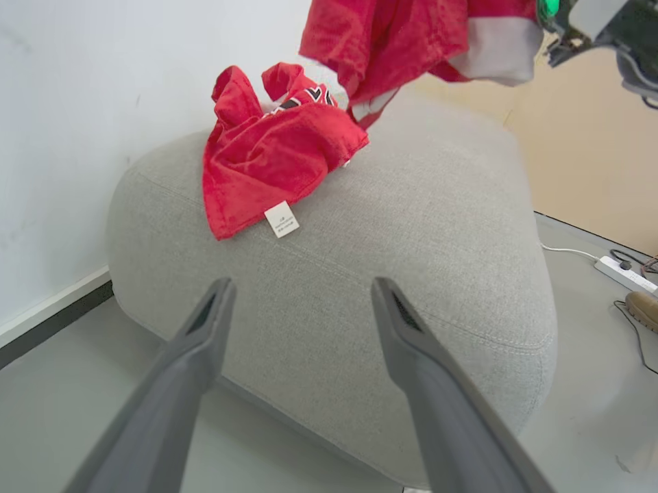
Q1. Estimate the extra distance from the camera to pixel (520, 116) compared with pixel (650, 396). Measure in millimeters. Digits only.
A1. 621

